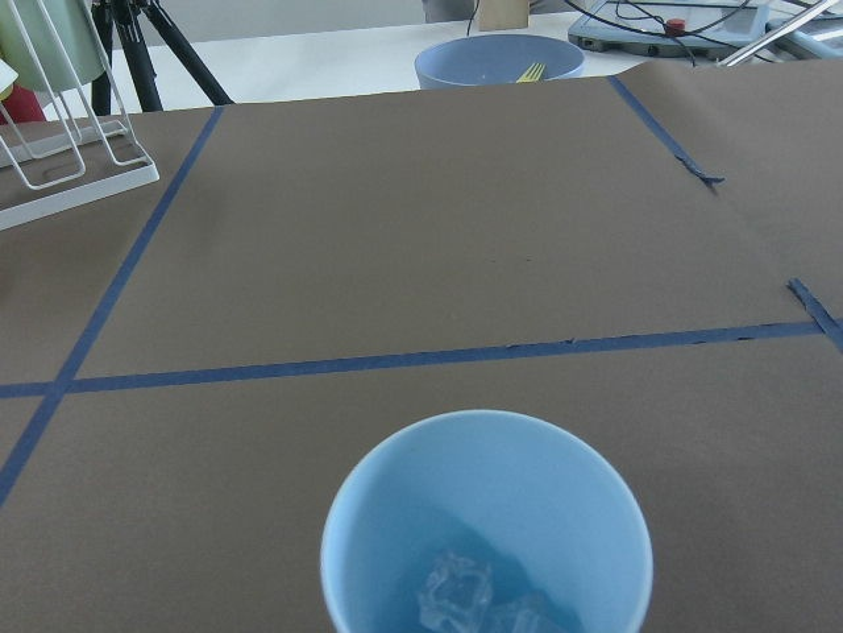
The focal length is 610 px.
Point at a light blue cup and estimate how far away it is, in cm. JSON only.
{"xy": [502, 488], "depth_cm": 18.3}
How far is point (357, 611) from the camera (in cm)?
15.6
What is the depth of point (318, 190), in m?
0.47
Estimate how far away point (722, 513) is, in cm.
23.9
